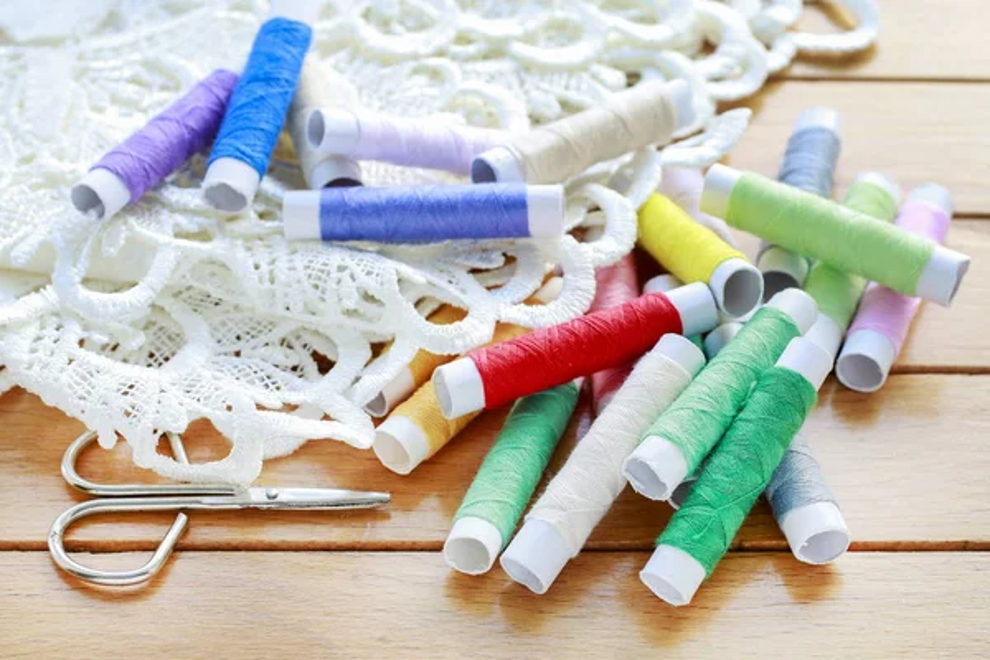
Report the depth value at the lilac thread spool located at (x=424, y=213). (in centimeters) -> 39.1 centimeters
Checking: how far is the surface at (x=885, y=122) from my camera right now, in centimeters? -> 47.4 centimeters
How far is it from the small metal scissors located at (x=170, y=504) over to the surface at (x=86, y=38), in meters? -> 0.170 meters
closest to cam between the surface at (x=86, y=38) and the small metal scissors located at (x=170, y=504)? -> The small metal scissors located at (x=170, y=504)
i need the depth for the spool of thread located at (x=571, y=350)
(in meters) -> 0.364 meters
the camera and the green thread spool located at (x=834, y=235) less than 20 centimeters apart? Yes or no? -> No
